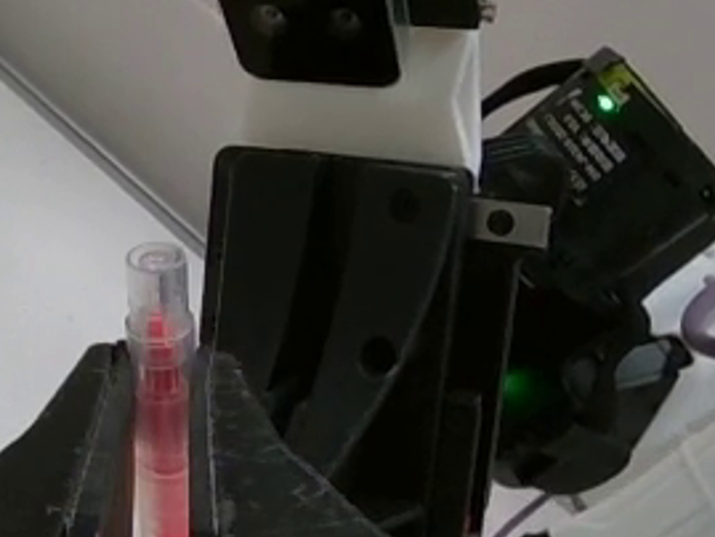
The range from the camera to the surface at <602, 349> is 346 mm.
The segment joining the surface at <607, 421> and the surface at <649, 57> has a length of 512 mm.
From the lens, the surface at <607, 421> is about 357 mm away.
Going straight from the surface at <216, 474> to the surface at <679, 131> covers 225 mm.
Comparing the surface at <649, 57> with the surface at <216, 474>, the nearer to the camera is the surface at <216, 474>.
Looking through the camera, the surface at <381, 120> is about 248 mm away.
